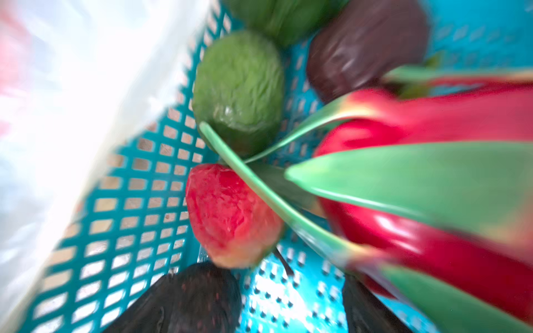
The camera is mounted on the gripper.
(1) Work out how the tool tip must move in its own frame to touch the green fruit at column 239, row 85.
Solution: 12 millimetres to the left / 82 millimetres up / 47 millimetres forward
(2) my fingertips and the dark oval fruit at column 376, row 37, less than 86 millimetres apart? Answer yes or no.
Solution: No
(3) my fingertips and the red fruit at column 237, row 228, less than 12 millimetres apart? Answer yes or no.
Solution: No
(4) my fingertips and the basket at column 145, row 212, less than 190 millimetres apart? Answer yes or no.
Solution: Yes
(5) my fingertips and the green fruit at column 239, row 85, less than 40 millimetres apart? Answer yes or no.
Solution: No
